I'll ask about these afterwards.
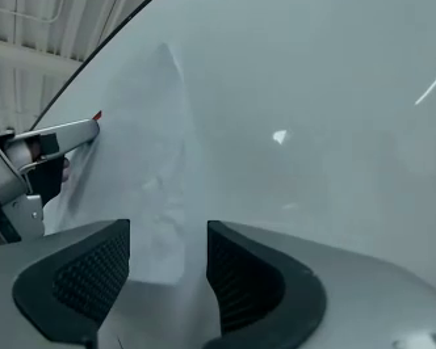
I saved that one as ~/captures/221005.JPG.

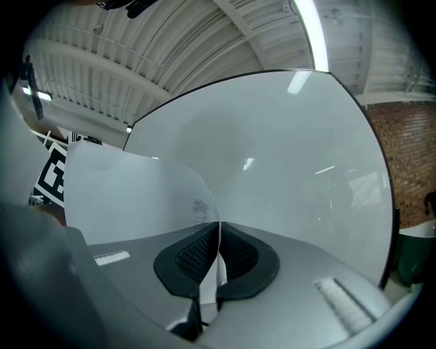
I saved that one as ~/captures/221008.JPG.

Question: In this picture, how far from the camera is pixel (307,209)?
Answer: 16.0 cm.

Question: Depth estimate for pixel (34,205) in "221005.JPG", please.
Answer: 16.3 cm.

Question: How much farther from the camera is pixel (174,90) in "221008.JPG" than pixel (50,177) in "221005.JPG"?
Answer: 121.9 cm.

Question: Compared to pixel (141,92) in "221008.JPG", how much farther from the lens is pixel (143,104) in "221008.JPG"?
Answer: 26.1 cm.

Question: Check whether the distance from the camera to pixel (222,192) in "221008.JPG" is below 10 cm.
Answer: No.

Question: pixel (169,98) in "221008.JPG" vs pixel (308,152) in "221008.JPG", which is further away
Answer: Pixel (169,98) in "221008.JPG".

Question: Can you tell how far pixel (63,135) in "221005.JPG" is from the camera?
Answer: 18.7 cm.

